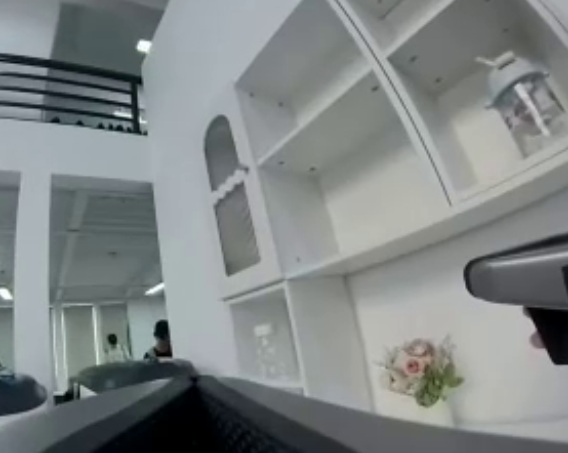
### Estimate the camera's range to pixel (37, 290). Use a full sentence.
Measured from the camera, pixel (37, 290) is 1.33 meters away.

### Find the distance between pixel (394, 193) and the camera. Use a full sentence.
The depth of pixel (394, 193) is 0.81 meters.

### From the camera's point of view, is pixel (245, 27) more than 1 meter away?
Yes

### Camera-to-pixel (411, 413) range? Use a full sentence.
The camera is separated from pixel (411, 413) by 0.73 meters.

### what depth is pixel (130, 37) at
Use a full sentence.
The distance between the lens and pixel (130, 37) is 3.28 meters.

### Estimate the camera's range to pixel (429, 275). Use a full sentence.
In this image, the depth of pixel (429, 275) is roughly 0.75 meters.

### How far off is pixel (58, 183) from whoever took this picture? Use a full sentence.
Pixel (58, 183) is at a depth of 1.75 meters.

